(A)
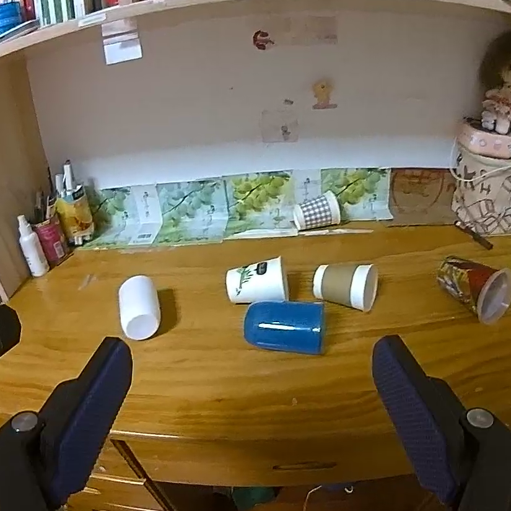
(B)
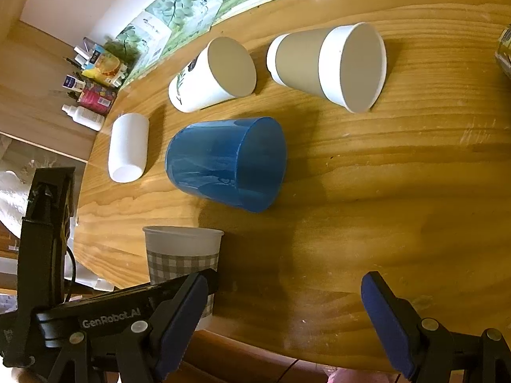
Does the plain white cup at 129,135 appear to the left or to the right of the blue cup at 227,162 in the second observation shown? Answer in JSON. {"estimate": "left"}
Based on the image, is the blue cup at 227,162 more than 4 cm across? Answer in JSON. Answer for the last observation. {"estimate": true}
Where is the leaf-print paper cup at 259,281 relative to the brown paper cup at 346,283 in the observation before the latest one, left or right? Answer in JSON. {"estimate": "left"}
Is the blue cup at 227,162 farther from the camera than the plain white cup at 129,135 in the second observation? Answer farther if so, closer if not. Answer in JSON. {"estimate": "closer"}
